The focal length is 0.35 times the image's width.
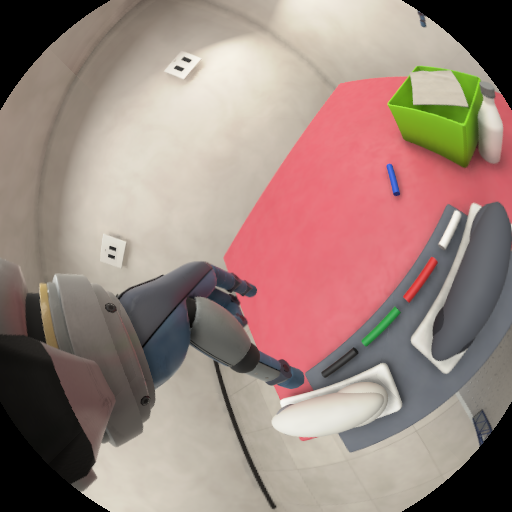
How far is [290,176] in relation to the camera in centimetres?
58.5

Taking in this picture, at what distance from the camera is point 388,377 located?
0.555 ft

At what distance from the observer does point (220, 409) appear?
147.5cm

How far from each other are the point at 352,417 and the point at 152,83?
1755mm

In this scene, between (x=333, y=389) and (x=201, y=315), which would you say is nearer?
(x=201, y=315)

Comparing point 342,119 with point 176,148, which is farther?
point 176,148

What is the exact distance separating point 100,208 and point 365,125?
1.737 metres

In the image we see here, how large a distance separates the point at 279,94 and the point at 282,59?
1.241 feet

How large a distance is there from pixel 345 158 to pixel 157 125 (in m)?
1.259

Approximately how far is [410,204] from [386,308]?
20.4 cm

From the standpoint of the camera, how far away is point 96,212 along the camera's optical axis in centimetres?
102.3

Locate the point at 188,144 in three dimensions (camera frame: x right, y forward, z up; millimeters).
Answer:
(-496, 1061, 819)

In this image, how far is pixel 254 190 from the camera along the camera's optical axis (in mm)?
1456

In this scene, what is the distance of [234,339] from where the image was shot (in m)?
0.076

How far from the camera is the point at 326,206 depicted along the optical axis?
42.0 centimetres

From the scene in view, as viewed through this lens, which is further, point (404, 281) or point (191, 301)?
point (404, 281)

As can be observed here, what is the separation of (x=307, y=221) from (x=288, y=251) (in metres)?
0.099

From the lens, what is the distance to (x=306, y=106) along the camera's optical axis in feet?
3.680

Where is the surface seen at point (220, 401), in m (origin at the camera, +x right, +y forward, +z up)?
(-0.419, 1.573, -1.718)

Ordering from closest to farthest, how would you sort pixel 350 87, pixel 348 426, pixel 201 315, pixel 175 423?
pixel 201 315 < pixel 348 426 < pixel 350 87 < pixel 175 423

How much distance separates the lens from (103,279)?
134.7 cm

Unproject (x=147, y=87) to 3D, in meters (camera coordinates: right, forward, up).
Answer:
(-0.769, 0.672, 1.195)

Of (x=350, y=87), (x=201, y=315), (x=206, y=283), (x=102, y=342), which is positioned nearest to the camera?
(x=102, y=342)
